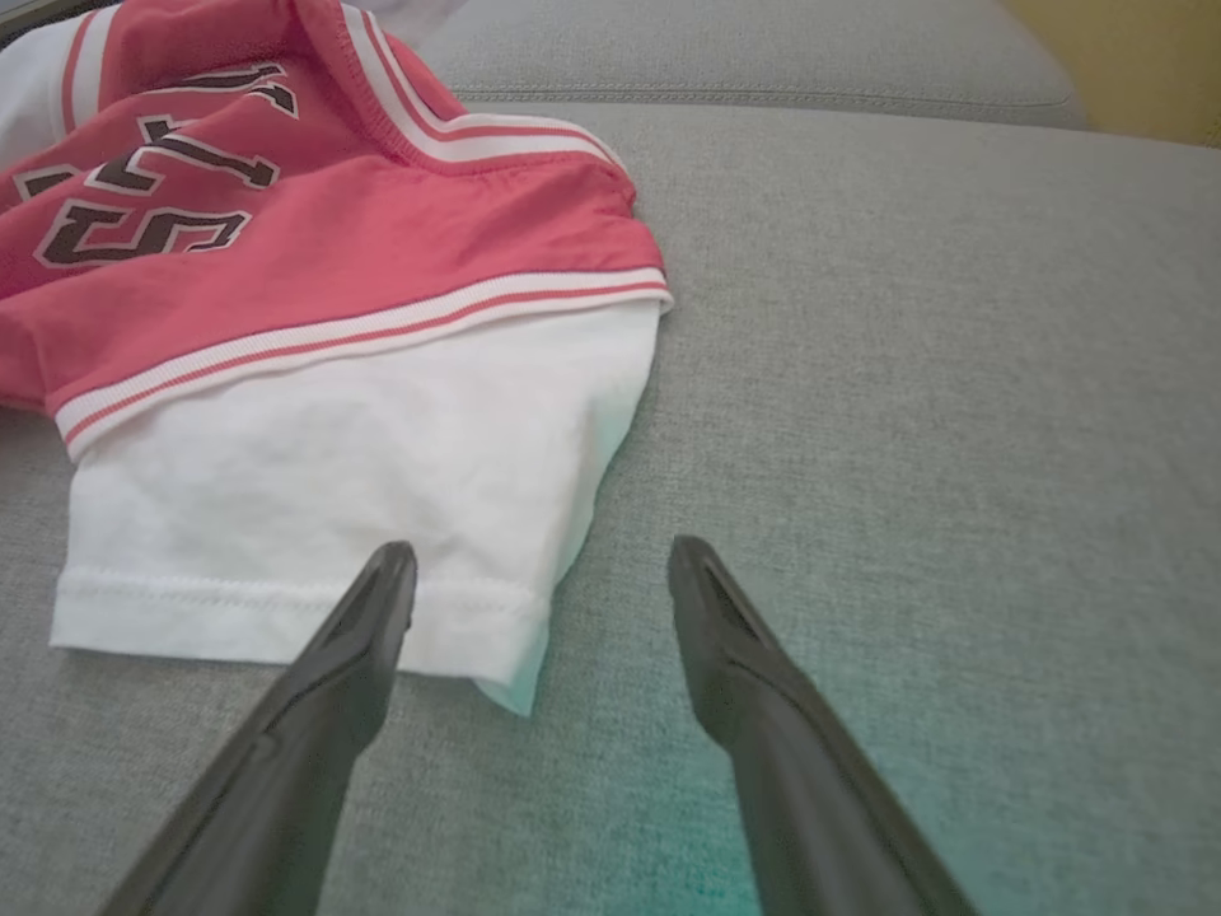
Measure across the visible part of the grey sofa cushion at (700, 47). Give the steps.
Physical span ≈ 49.4 cm
Edge pixels: (434, 36), (1058, 64)
Span in the image = √((1058 − 434)² + (64 − 36)²) = 625 px
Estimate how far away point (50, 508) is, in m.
0.156
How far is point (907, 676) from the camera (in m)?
0.119
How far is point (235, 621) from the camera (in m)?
0.131
